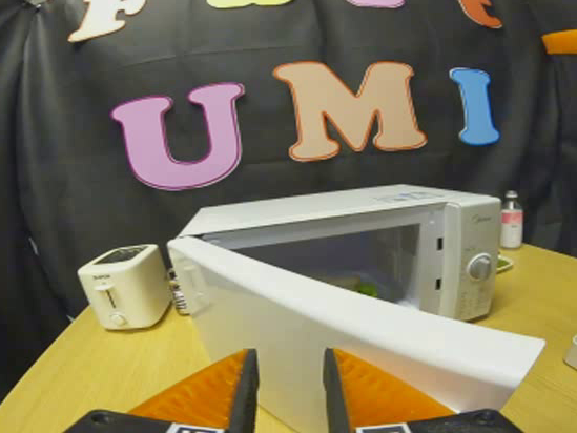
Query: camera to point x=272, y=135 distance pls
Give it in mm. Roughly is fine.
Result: 738
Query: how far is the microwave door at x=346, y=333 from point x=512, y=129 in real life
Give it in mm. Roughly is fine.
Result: 989
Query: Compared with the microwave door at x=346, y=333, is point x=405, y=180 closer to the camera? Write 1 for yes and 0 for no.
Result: 0
